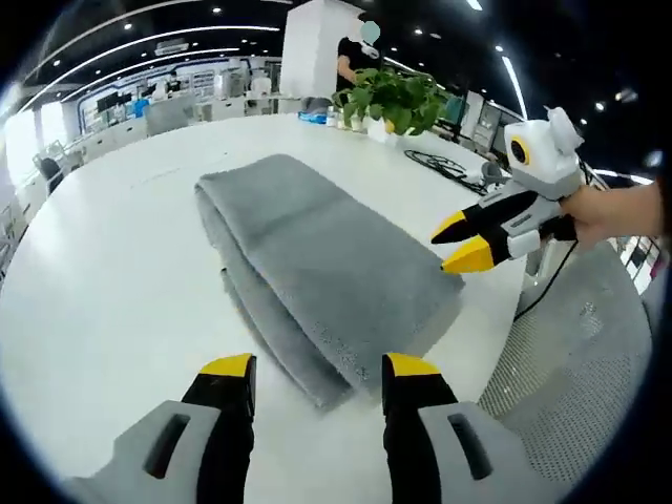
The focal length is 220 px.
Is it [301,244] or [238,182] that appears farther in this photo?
[238,182]

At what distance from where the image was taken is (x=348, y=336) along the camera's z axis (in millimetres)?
145

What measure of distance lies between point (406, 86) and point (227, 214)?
633mm

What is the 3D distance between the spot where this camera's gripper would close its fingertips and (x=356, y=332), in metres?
0.033

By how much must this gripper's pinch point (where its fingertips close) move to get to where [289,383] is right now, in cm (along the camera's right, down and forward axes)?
(-2.5, 3.7, 0.9)

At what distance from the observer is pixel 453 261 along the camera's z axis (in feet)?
0.572

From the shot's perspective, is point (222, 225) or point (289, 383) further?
point (222, 225)

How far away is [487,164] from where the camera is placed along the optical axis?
57.3 centimetres

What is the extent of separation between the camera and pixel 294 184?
11.75 inches

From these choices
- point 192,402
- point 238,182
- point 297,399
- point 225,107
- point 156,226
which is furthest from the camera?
point 225,107

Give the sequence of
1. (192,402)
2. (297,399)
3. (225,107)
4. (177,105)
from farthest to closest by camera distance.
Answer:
(225,107) > (177,105) > (297,399) > (192,402)

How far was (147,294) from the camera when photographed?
0.158 metres

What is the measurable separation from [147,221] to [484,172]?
87.0 centimetres

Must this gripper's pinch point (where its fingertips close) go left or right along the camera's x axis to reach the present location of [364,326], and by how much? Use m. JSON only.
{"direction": "right", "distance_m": 0.029}

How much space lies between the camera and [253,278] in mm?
186

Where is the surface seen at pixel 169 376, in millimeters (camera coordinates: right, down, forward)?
(-117, 88, 114)

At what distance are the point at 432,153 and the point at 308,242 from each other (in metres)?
0.778

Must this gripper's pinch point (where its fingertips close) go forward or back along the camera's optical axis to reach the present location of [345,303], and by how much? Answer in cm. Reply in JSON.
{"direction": "forward", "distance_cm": 4.1}

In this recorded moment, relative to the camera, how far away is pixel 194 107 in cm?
167.5

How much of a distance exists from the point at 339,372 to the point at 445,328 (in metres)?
0.115

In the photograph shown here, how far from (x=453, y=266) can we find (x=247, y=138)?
619 millimetres

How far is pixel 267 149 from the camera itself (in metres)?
0.470

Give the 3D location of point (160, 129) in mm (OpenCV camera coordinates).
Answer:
(-1622, -1218, 1411)

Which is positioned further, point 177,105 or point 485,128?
point 485,128

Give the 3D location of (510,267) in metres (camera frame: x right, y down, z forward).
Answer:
(0.301, 0.018, 0.276)

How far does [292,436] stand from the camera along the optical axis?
106 mm
